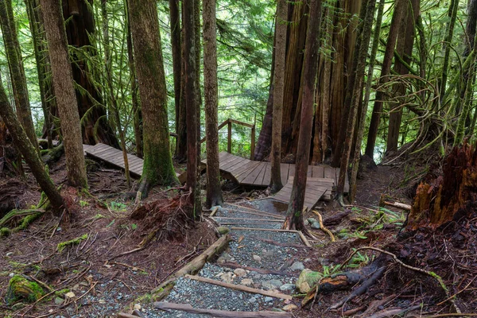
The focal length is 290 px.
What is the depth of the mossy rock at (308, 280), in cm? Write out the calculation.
Edge pixels: (317, 271), (299, 292)
Physical size ≈ 28.0 cm
Size in the image = sqrt((317 - 299)^2 + (292 - 271)^2) = 28 px
Distance = focal length * physical size / size in the image = 290 * 28.0 / 28 = 290.0 cm
